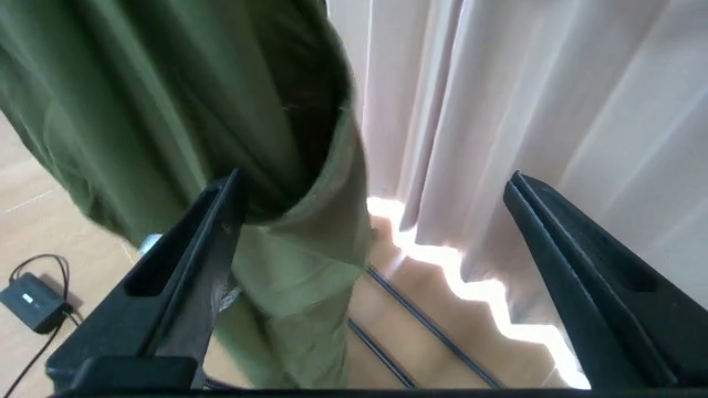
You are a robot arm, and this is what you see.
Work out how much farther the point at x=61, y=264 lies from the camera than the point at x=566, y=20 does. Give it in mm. 656 mm.
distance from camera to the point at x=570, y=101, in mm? 544 mm.
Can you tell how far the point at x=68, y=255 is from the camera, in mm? 1156 mm.
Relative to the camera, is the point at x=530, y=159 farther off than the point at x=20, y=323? Nope.
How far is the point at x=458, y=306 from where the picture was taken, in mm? 1022 mm.
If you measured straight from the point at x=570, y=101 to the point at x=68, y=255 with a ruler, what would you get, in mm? 1431 mm.
